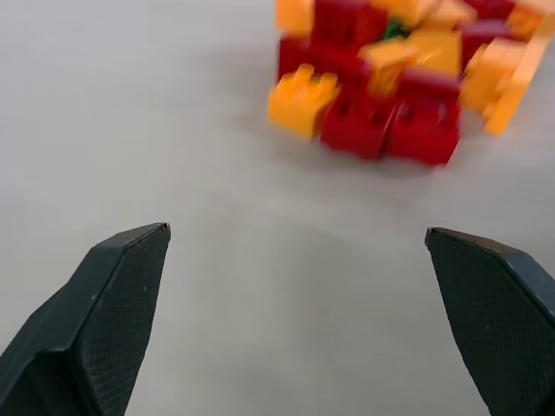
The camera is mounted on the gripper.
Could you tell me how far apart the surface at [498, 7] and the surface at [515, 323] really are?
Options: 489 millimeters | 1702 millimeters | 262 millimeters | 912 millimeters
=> 262 millimeters
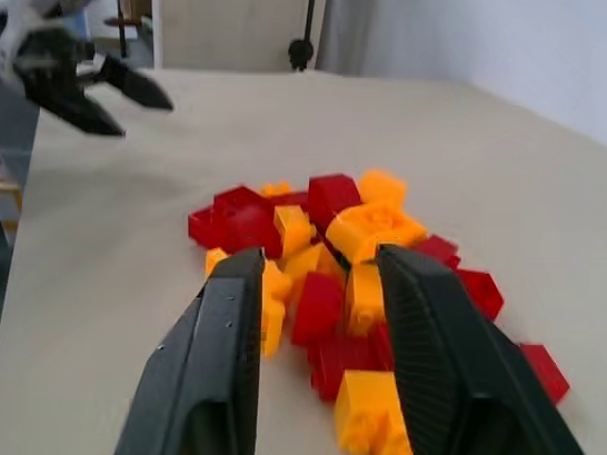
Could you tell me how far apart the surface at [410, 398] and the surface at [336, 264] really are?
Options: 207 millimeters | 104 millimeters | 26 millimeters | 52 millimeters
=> 207 millimeters
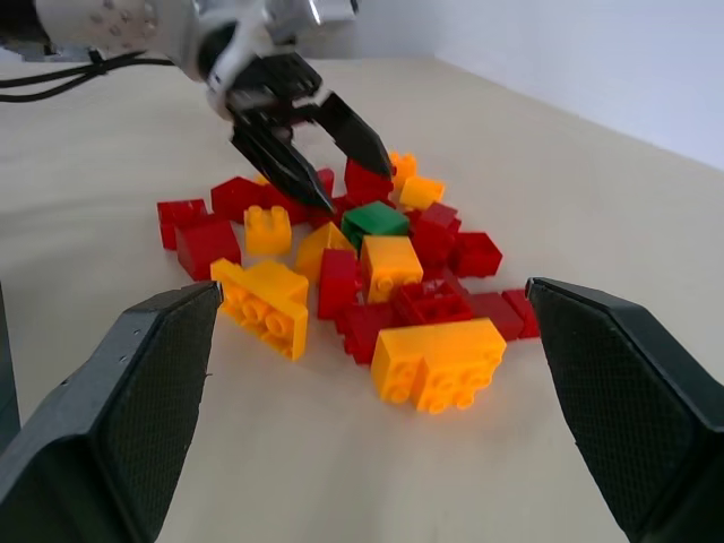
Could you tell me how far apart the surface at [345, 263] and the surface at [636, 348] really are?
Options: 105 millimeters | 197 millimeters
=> 197 millimeters
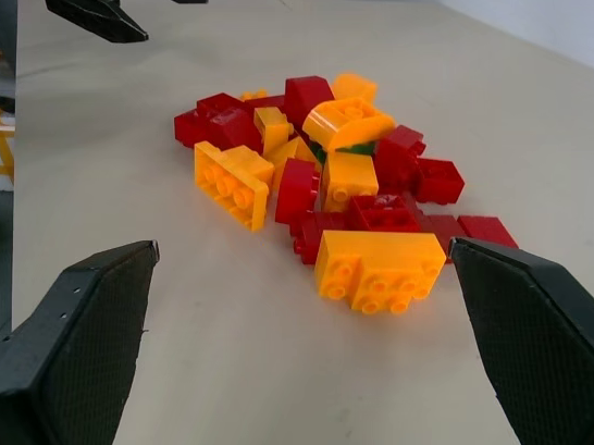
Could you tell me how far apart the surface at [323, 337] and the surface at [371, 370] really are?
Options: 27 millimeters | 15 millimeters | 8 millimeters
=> 27 millimeters
